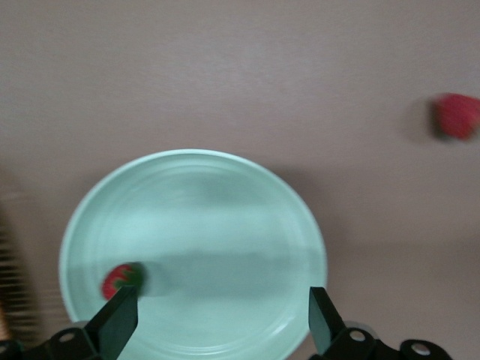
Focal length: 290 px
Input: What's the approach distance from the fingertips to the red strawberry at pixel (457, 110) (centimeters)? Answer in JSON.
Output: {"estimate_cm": 6.3}
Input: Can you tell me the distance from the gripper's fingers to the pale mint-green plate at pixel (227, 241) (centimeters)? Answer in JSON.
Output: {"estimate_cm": 7.2}
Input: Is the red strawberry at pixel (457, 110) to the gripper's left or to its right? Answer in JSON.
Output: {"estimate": "right"}
